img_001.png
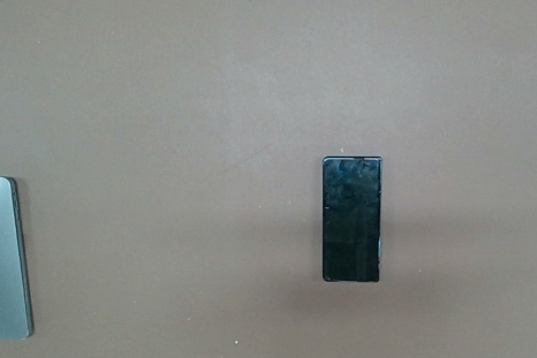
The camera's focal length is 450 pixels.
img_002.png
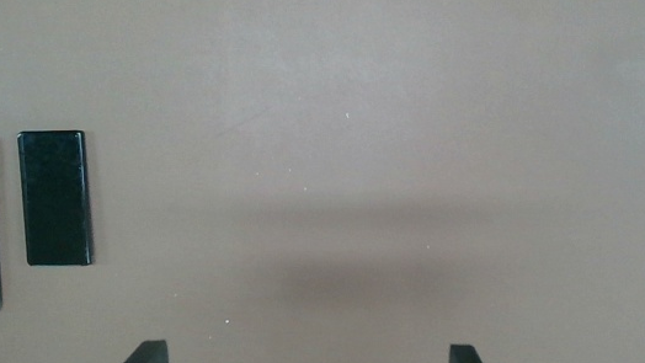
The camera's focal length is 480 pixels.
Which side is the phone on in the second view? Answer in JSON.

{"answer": "left"}

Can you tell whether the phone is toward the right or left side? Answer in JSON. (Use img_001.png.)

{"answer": "right"}

